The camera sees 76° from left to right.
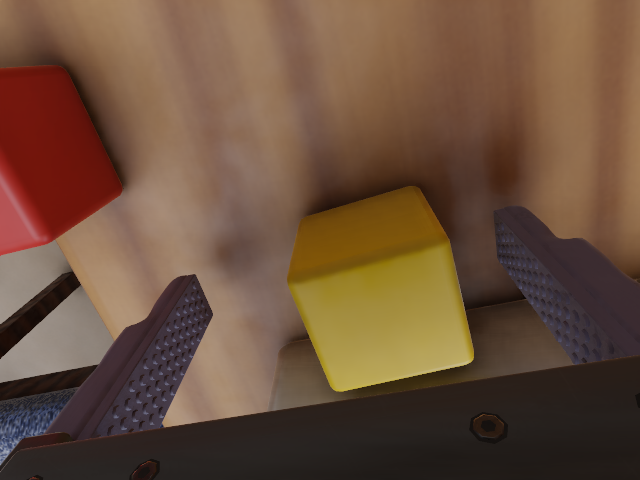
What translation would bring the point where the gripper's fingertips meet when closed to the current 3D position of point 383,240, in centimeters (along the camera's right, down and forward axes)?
(1.1, -1.0, -3.1)

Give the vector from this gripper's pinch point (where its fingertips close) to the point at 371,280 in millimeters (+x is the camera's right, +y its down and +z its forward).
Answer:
(7, 2, -33)

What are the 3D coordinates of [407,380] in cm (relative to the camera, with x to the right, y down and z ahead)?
(3.3, 5.2, 15.1)

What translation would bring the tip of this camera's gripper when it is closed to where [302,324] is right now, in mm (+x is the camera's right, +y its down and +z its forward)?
(-16, 29, 37)

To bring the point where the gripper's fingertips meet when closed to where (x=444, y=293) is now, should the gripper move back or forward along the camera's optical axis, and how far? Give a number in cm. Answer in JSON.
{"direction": "back", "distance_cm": 3.2}

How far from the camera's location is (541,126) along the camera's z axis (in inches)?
5.79

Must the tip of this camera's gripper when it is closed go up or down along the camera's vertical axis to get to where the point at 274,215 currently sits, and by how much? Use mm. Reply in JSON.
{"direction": "up", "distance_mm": 20}

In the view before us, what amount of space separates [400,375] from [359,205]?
0.062 m

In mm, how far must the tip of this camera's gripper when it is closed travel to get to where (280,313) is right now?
50

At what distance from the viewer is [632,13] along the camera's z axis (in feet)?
0.430

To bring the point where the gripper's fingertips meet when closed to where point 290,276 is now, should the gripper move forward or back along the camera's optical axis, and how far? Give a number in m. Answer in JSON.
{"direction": "back", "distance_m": 0.030}

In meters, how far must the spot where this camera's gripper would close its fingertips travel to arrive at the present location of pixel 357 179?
0.034

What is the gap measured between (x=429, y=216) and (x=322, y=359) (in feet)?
0.189

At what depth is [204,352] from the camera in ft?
0.650

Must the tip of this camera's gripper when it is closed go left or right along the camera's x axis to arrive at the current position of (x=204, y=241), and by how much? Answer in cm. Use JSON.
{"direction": "left", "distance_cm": 5.7}

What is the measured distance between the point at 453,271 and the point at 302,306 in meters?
0.046

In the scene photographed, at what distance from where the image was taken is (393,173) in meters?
0.157

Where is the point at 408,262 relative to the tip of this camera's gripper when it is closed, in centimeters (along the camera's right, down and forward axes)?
(1.7, -0.3, -3.6)

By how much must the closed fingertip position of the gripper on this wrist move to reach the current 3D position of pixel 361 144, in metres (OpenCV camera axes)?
(0.007, -0.046, 0.000)

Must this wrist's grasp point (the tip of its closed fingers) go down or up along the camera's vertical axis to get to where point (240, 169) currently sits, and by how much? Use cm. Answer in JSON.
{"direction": "up", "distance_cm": 3.7}
